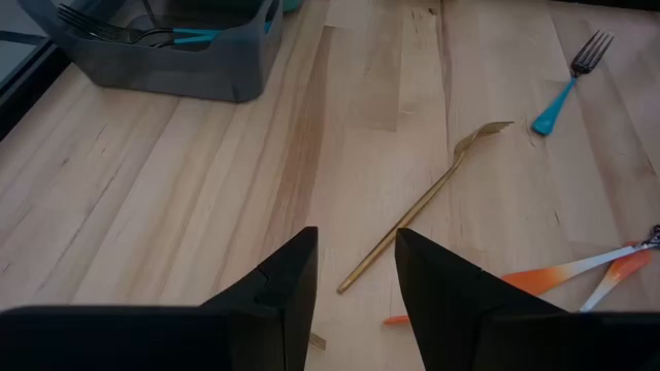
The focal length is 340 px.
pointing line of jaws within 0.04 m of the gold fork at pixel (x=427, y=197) No
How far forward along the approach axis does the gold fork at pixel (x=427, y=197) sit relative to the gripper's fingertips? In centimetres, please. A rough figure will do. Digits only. 15
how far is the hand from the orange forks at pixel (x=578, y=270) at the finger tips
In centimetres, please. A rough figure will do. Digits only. 22
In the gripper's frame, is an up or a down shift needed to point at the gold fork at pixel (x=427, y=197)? down
